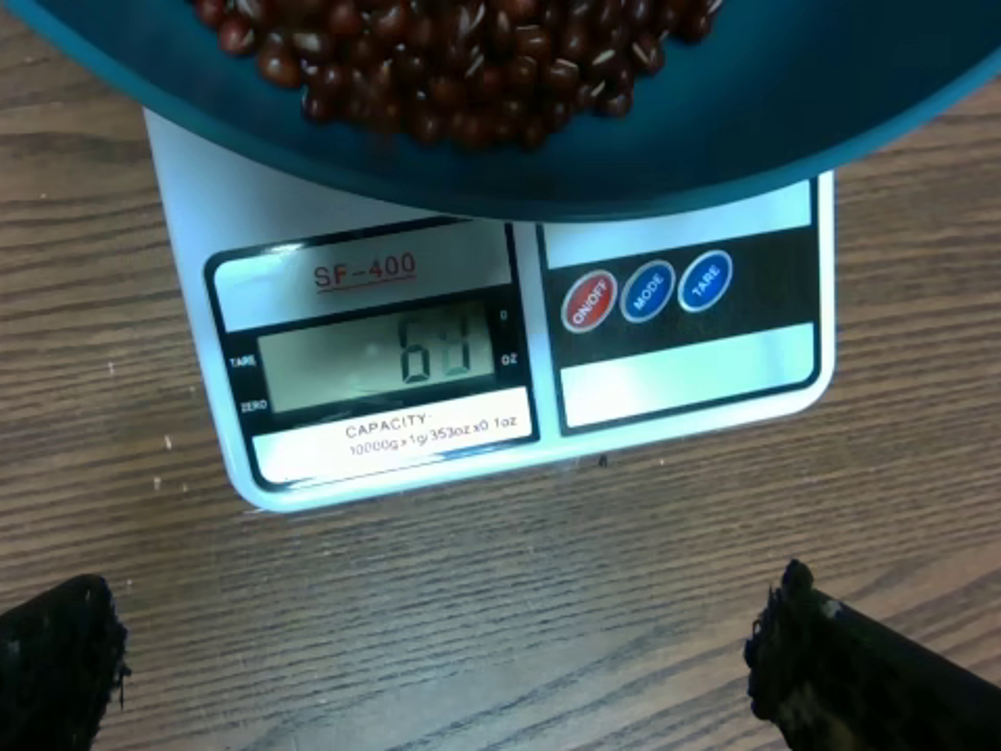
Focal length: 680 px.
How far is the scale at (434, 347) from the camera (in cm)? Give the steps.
Actual size ≈ 15.6 cm
Opposite edges: (188, 309), (834, 367)
Apparent size = √((834 - 188)² + (367 - 309)²) = 649 px
Depth = focal length × actual size / apparent size = 680 × 15.6 / 649 = 16.3 cm
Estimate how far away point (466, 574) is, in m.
0.182
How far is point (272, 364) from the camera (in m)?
0.153
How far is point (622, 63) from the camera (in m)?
0.124
